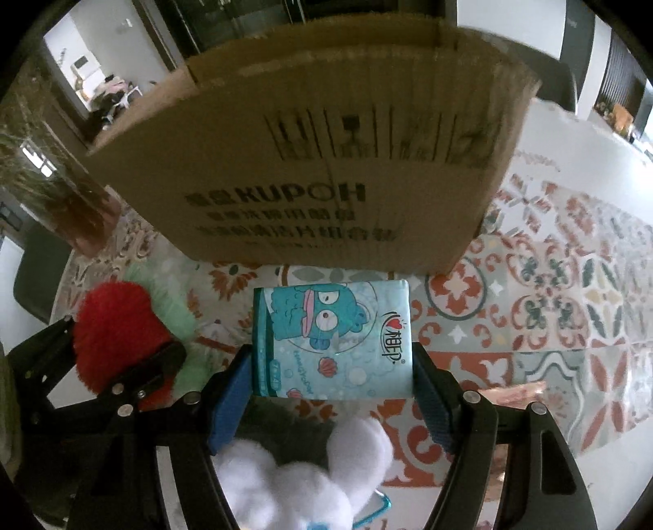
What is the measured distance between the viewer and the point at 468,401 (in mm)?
69

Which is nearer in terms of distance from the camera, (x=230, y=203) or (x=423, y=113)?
(x=423, y=113)

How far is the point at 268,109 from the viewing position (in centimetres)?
7.0

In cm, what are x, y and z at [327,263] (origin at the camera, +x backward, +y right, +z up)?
(-18.3, -0.2, 1.3)

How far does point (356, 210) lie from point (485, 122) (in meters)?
0.073

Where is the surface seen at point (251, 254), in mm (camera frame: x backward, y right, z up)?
(-187, -60, 21)

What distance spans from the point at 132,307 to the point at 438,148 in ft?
0.504

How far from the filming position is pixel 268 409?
0.147 metres

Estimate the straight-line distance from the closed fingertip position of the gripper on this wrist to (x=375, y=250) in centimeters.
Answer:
6.6

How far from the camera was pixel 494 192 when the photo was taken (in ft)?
0.288

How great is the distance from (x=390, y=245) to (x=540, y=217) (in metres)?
0.184

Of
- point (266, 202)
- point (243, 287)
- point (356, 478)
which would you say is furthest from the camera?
point (243, 287)

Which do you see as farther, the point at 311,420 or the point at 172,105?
the point at 311,420

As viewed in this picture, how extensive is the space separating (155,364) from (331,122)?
0.132 meters

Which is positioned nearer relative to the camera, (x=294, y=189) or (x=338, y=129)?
(x=338, y=129)

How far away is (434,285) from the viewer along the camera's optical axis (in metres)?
0.176

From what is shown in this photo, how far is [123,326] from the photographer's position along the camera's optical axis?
91mm

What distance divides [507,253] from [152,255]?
0.371 m

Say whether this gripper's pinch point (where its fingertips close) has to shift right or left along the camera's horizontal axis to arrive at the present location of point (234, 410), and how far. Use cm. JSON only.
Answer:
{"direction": "left", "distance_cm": 3.7}

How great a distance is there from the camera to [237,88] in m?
0.061

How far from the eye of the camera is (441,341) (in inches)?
6.27

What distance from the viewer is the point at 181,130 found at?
77mm

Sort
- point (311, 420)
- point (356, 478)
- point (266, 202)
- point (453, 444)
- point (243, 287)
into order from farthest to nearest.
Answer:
point (243, 287) → point (311, 420) → point (266, 202) → point (356, 478) → point (453, 444)

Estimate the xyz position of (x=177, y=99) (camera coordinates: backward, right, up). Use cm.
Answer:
(-6.3, -5.7, 6.8)

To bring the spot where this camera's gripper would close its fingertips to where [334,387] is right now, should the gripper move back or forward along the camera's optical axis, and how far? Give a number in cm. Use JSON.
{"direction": "back", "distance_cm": 3.2}

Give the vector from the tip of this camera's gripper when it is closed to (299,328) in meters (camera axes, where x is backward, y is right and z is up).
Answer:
(0.024, -0.014, 0.016)

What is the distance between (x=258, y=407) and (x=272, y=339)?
75mm
